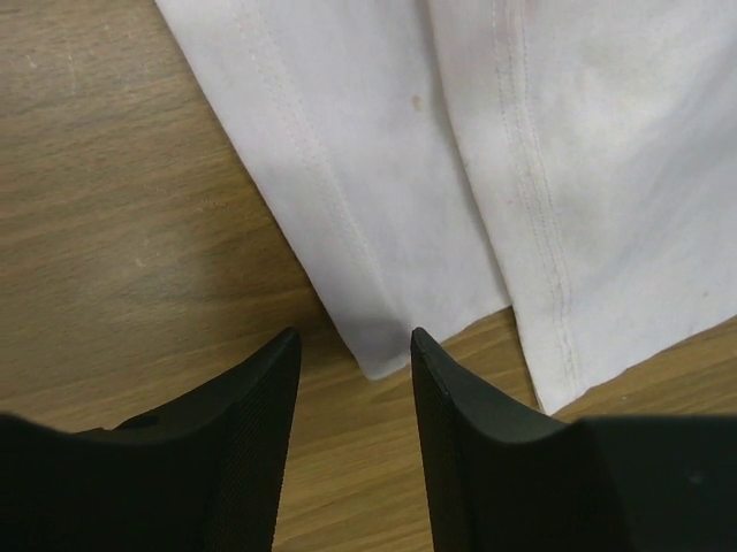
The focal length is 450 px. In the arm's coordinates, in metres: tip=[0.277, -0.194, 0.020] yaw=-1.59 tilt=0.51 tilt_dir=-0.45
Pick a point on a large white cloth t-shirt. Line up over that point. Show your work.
Large white cloth t-shirt: pixel (346, 173)
Going straight down, the gripper lands at: (349, 330)
Offset right in the image ≈ 0.000 m
Offset up in the image ≈ 0.053 m
Image right, in the arm's axes = (cos(yaw), sin(yaw)) = (cos(-1.59), sin(-1.59)) = (-0.019, -1.000)
Image up, in the arm's axes = (-sin(yaw), cos(yaw)) = (1.000, -0.019)
Move = offset right * image right + offset up * image up = 0.000 * (-0.019, -1.000) + 0.053 * (1.000, -0.019) = (0.053, -0.001) m
New position = tip + move = (0.277, -0.194) + (0.053, -0.001) = (0.330, -0.195) m
Length of the move = sqrt(0.053^2 + (-0.001)^2) = 0.053 m
Already lined up (within 0.02 m)? 0.053 >= 0.02, so no
